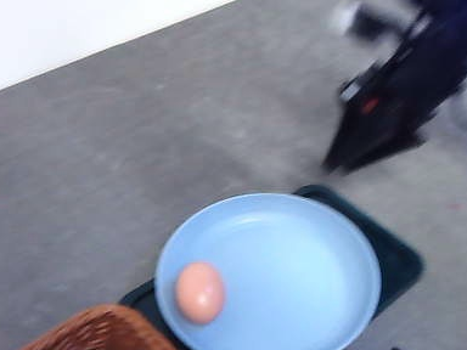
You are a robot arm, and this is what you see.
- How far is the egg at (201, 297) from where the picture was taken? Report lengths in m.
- Around 0.478 metres.
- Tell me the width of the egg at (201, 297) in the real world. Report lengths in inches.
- Around 1.7 inches.
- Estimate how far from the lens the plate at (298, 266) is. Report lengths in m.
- Around 0.553 metres.
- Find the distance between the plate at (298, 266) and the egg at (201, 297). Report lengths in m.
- Around 0.117 metres.
